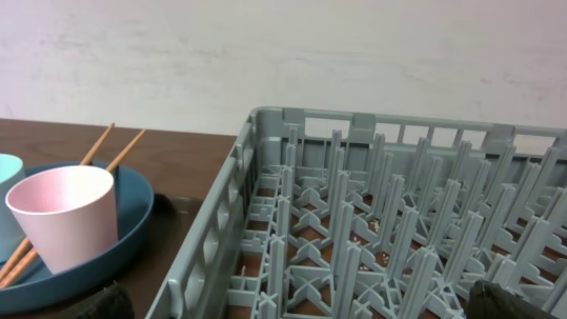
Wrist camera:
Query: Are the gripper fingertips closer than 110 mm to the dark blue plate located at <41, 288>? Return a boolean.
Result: False
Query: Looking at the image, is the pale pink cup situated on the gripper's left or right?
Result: Left.
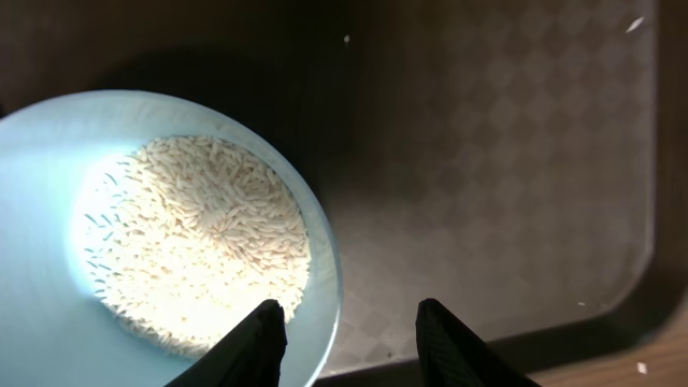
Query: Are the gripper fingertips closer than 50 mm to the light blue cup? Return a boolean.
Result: False
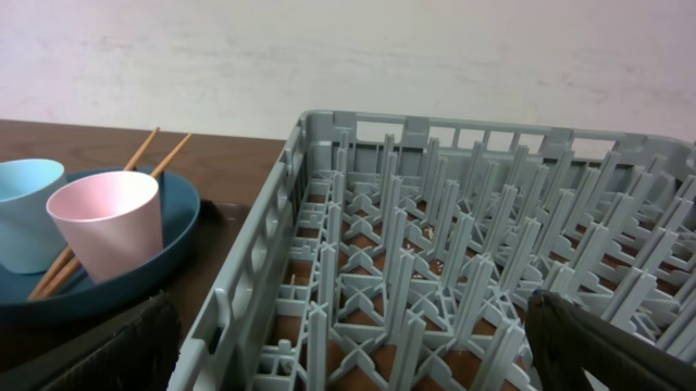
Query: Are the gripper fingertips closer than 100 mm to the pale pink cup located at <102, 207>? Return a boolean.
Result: False
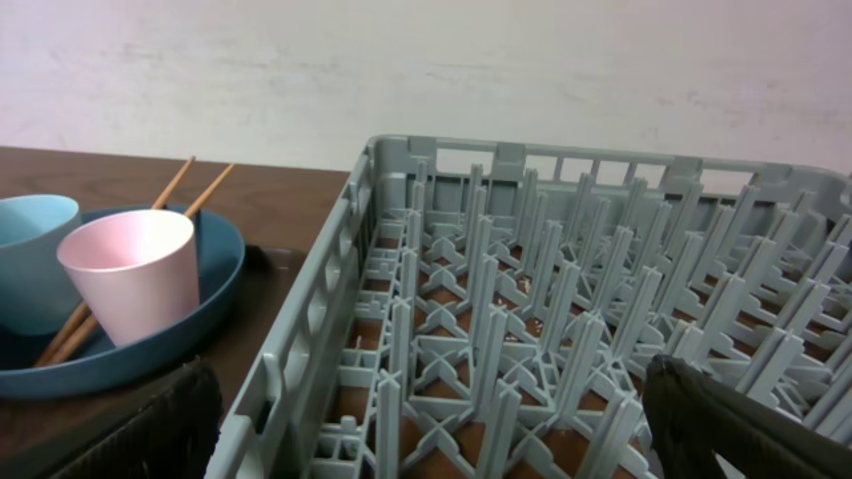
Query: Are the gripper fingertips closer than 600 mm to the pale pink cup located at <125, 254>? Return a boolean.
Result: True
